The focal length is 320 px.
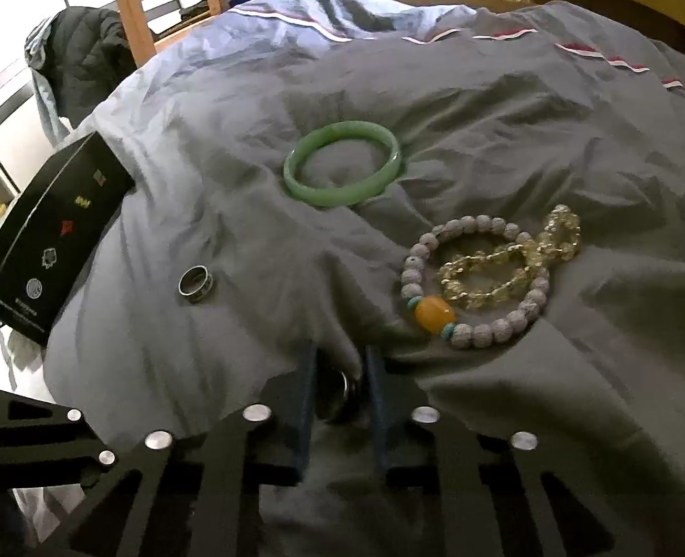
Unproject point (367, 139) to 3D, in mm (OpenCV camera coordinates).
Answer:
(16, -92, 200)

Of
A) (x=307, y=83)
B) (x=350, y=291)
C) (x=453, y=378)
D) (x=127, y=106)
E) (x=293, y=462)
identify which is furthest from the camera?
(x=127, y=106)

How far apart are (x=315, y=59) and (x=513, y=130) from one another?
10.55 inches

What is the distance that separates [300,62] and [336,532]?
41.7cm

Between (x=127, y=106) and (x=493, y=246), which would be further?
(x=127, y=106)

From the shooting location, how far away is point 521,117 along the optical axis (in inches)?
6.24

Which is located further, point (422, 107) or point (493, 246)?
point (422, 107)

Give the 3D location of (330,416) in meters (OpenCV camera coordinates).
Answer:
(-0.004, 0.047, 0.104)

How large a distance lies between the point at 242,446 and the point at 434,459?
4.4 centimetres

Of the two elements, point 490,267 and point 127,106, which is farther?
point 127,106

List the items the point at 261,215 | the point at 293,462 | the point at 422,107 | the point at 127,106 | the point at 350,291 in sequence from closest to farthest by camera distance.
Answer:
the point at 293,462
the point at 350,291
the point at 261,215
the point at 422,107
the point at 127,106

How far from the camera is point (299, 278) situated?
0.420ft

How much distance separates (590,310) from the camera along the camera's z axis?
95mm

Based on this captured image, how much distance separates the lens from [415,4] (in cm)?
46.8

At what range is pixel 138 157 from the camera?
0.245m

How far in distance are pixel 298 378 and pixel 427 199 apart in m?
0.107

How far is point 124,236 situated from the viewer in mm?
189

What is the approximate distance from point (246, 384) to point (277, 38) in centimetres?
43.0

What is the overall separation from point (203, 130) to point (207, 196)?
7.6cm

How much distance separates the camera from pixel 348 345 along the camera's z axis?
0.370 ft

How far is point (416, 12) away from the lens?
34.6 centimetres

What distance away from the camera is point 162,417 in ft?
0.387

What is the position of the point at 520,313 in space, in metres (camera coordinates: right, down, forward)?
(0.065, 0.013, 0.105)
